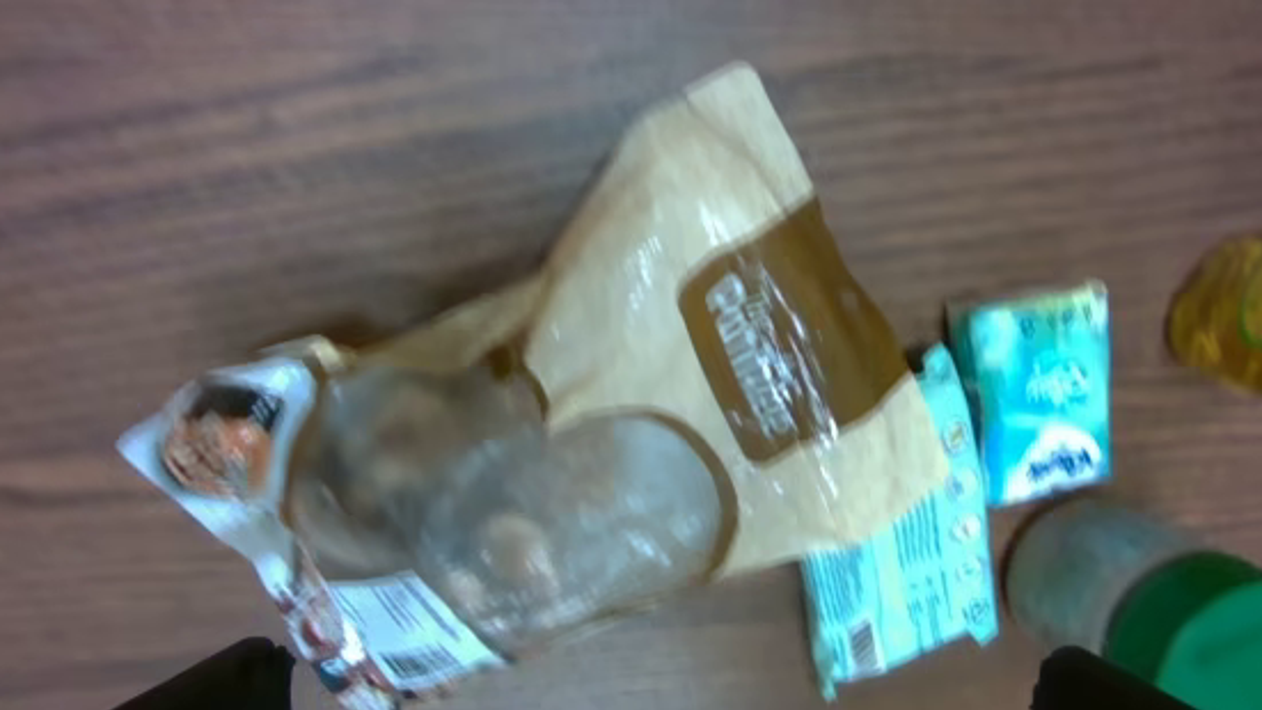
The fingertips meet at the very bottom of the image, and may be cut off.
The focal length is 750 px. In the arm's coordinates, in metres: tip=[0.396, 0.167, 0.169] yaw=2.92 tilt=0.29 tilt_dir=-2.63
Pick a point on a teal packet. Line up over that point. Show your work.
Teal packet: pixel (1031, 342)
Going straight down, the gripper lands at: (591, 433)
Error right in the image ≈ 0.153 m
Error up in the image ≈ 0.019 m
Image right, in the arm's axes = (cos(yaw), sin(yaw)) = (cos(2.92), sin(2.92)) = (-0.976, 0.220)
Image up, in the arm's axes = (-sin(yaw), cos(yaw)) = (-0.220, -0.976)
Move = error right × image right + error up × image up = 0.153 × (-0.976, 0.220) + 0.019 × (-0.220, -0.976) = (-0.154, 0.015) m
Target = tip + move = (0.396, 0.167) + (-0.154, 0.015) = (0.242, 0.182) m
Distance to move = √((-0.154)² + 0.015²) = 0.155 m
Lined up already (within 0.02 m)? 0.155 ≥ 0.02, so no
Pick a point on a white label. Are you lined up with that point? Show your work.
White label: pixel (424, 649)
Going straight down, the gripper lands at: (591, 433)
Error right in the image ≈ -0.052 m
Error up in the image ≈ -0.072 m
Image right, in the arm's axes = (cos(yaw), sin(yaw)) = (cos(2.92), sin(2.92)) = (-0.976, 0.220)
Image up, in the arm's axes = (-sin(yaw), cos(yaw)) = (-0.220, -0.976)
Move = error right × image right + error up × image up = -0.052 × (-0.976, 0.220) + (-0.072) × (-0.220, -0.976) = (0.067, 0.059) m
Target = tip + move = (0.396, 0.167) + (0.067, 0.059) = (0.463, 0.226) m
Distance to move = √(0.067² + 0.059²) = 0.089 m
Lined up (within 0.02 m)? 0.089 ≥ 0.02, so no
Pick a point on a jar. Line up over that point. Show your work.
Jar: pixel (1123, 592)
Going straight down, the gripper lands at: (591, 433)
Error right in the image ≈ 0.179 m
Error up in the image ≈ -0.063 m
Image right, in the arm's axes = (cos(yaw), sin(yaw)) = (cos(2.92), sin(2.92)) = (-0.976, 0.220)
Image up, in the arm's axes = (-sin(yaw), cos(yaw)) = (-0.220, -0.976)
Move = error right × image right + error up × image up = 0.179 × (-0.976, 0.220) + (-0.063) × (-0.220, -0.976) = (-0.161, 0.101) m
Target = tip + move = (0.396, 0.167) + (-0.161, 0.101) = (0.235, 0.268) m
Distance to move = √((-0.161)² + 0.101²) = 0.190 m
Lined up already (within 0.02 m)? 0.190 ≥ 0.02, so no
